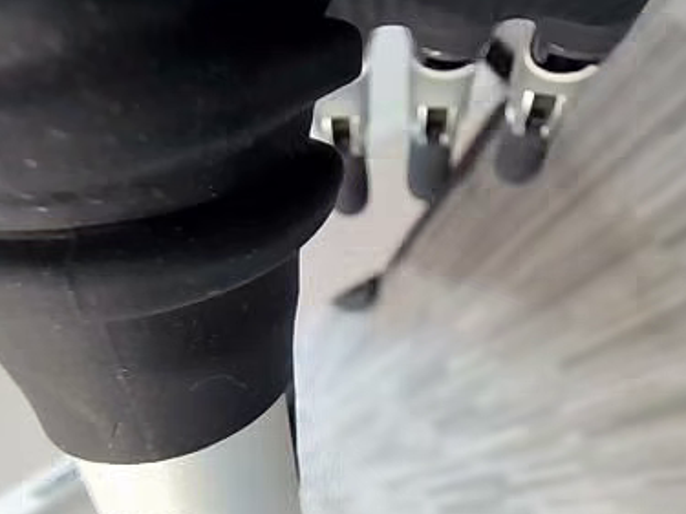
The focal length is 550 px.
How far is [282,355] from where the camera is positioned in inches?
3.14

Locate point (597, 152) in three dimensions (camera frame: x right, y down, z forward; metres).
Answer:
(0.336, -0.136, 0.713)

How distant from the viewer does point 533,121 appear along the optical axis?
0.592 feet

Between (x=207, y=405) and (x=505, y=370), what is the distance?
1.111m

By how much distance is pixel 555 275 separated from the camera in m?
0.872

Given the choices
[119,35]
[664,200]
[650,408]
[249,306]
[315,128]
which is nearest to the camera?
[119,35]

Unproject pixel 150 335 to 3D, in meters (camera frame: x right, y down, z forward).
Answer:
(-0.021, 0.009, 0.063)

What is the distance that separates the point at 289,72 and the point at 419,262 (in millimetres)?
1120

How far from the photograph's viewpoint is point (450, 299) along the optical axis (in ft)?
3.748

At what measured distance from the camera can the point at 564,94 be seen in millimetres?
163

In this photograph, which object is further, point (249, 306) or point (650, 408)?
point (650, 408)

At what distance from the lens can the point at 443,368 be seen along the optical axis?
1.312 meters

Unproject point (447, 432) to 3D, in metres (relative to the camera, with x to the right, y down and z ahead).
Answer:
(0.281, 0.474, 1.456)

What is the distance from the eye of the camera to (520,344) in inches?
40.56

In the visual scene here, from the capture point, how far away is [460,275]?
1077 millimetres

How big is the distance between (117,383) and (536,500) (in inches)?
54.99

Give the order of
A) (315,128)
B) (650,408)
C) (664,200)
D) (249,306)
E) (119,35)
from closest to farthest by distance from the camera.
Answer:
(119,35) → (249,306) → (315,128) → (664,200) → (650,408)

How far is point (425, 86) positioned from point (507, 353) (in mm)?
995

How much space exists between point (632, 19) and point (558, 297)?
84.0 cm

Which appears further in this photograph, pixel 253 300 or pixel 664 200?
pixel 664 200

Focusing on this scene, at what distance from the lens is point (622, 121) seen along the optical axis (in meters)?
0.665

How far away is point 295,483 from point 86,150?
6.2cm

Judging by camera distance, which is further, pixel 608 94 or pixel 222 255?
pixel 608 94
